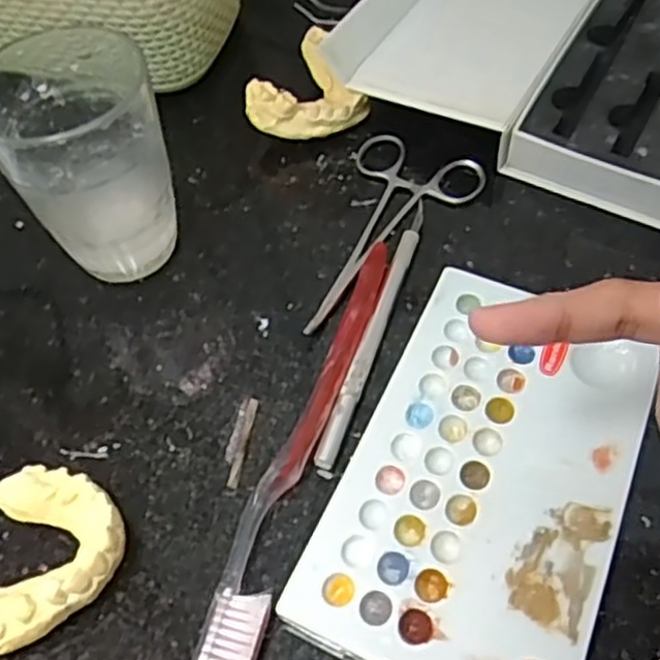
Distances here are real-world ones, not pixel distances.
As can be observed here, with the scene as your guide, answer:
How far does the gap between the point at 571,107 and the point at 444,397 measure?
172mm

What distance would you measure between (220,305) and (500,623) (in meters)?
0.170

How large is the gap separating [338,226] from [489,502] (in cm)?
14.9

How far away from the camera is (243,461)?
0.286 meters

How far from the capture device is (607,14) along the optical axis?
1.273 feet

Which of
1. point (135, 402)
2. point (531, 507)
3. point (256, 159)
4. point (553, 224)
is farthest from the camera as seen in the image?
point (256, 159)

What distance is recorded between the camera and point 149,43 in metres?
0.372

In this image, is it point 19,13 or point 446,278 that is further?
point 19,13

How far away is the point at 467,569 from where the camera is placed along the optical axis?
247 mm

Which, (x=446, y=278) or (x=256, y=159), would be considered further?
(x=256, y=159)

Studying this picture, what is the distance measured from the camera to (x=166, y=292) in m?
0.333

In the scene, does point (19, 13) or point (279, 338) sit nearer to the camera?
point (279, 338)

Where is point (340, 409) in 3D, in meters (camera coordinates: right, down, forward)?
(0.004, 0.030, 0.287)

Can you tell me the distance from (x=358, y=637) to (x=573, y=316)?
0.129 meters

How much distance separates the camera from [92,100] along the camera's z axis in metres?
0.316

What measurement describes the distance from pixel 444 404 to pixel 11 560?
0.164 meters

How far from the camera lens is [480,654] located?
0.232 metres

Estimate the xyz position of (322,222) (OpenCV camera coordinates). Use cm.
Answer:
(-0.3, -5.1, 34.9)

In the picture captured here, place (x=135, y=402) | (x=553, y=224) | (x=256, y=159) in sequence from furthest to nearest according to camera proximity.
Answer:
(x=256, y=159) > (x=553, y=224) > (x=135, y=402)

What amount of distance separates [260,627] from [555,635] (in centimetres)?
9.3

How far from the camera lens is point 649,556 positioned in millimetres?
255

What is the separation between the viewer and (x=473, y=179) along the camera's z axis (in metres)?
0.356

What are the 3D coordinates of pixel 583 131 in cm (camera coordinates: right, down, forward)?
(11.8, -9.3, 33.8)
